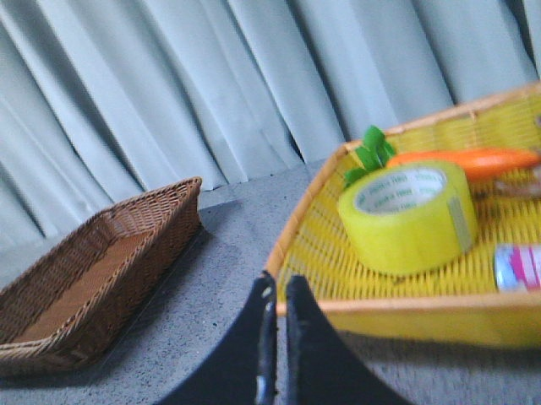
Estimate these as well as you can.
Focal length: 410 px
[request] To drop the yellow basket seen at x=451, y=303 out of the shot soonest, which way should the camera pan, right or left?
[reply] Left.
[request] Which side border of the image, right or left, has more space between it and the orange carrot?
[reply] Left.
